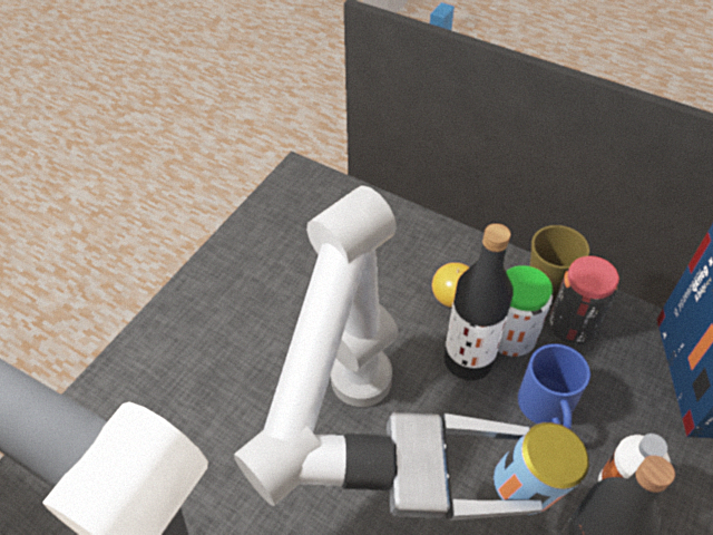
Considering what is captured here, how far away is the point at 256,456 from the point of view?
76.0 cm

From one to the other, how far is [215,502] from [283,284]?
38.0 centimetres

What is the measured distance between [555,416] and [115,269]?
169.8 centimetres

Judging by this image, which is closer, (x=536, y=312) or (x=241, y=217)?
(x=536, y=312)

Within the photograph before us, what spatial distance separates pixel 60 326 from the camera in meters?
2.185

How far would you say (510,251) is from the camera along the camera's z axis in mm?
1248

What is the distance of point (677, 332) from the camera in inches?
42.48

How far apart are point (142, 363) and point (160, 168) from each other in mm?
1622

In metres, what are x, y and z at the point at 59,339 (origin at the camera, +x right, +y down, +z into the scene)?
(-0.918, 0.223, 2.155)

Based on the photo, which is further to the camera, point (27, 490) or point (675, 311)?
point (675, 311)

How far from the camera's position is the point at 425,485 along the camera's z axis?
78.3 cm

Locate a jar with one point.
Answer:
[583,300]

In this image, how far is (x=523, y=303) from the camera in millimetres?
1015

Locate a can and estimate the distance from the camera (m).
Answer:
(543, 465), 0.777 m

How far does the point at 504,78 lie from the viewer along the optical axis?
1.297 m

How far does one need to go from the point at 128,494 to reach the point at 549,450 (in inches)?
21.31

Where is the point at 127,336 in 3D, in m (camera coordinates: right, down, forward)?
(-0.374, 0.112, 1.147)

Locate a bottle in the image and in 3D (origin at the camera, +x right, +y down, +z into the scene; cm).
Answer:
[480, 310], at (16.2, 5.6, 94.8)

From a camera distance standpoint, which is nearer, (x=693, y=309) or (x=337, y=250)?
(x=337, y=250)

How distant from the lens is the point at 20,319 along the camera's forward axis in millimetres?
2201
